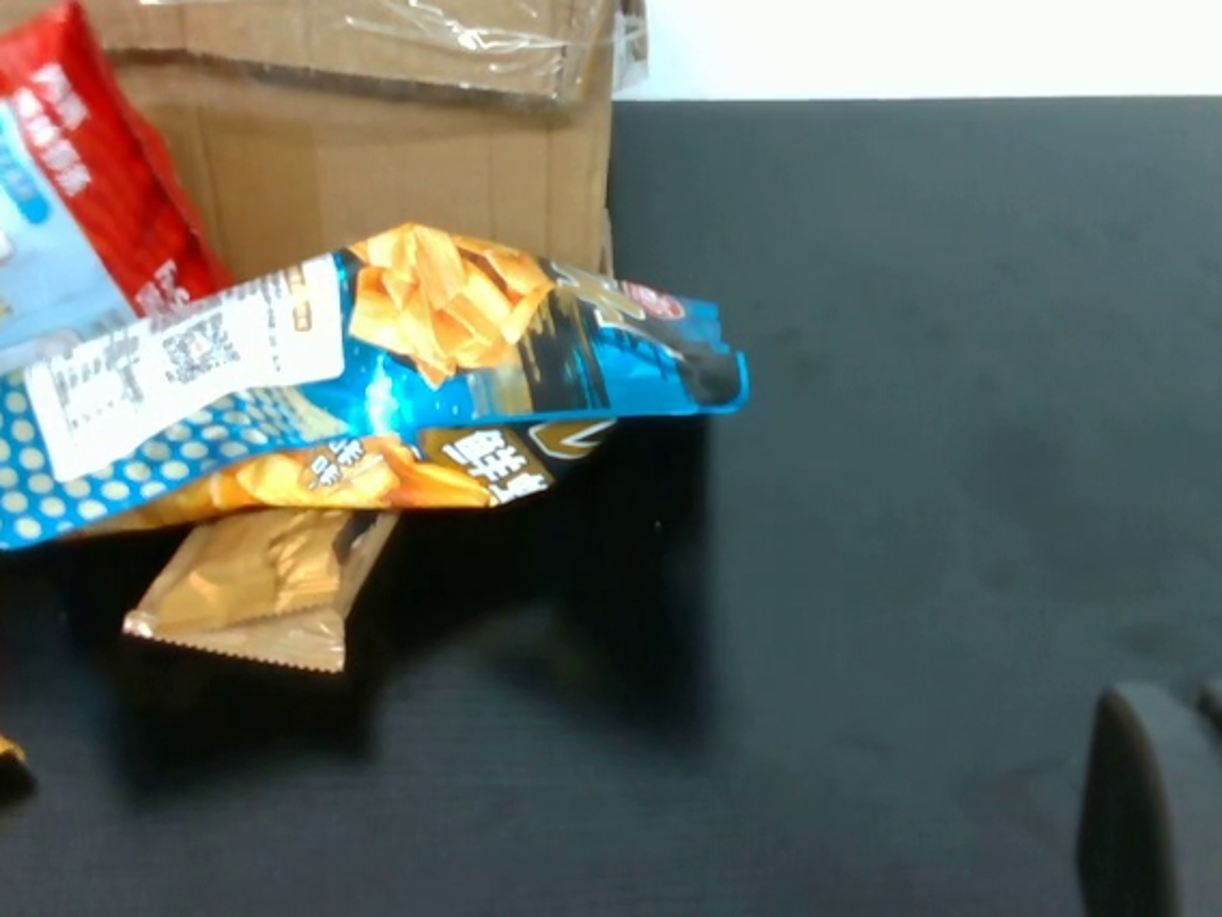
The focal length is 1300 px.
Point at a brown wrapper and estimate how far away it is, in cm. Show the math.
Position in the image: (263, 584)
Opposite edges: (245, 657), (272, 511)
Size in the image = √((272 − 245)² + (657 − 511)²) = 148 px
True size ≈ 4.5 cm
Depth = focal length × true size ÷ size in the image = 1300 × 4.5 ÷ 148 = 39.5 cm
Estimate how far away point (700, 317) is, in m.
0.446
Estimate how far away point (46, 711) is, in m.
0.362
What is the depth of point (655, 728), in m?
0.366
